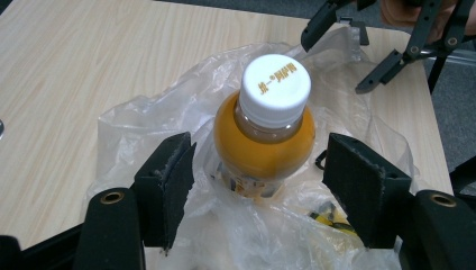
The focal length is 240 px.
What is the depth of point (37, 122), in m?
0.278
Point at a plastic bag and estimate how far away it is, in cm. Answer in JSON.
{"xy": [240, 233], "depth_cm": 18.8}
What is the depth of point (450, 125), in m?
1.003
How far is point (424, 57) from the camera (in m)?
0.184
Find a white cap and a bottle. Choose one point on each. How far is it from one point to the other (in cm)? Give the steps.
White cap: at (275, 91), depth ≈ 10.1 cm
Bottle: at (263, 129), depth ≈ 11.4 cm
Difference in the image plane ≈ 1.6 cm
Depth difference = 11.4 − 10.1 = 1.3 cm
Straight-line distance = √(difference in the image plane² + depth difference²) = √(1.6² + 1.3²) = 2.1 cm
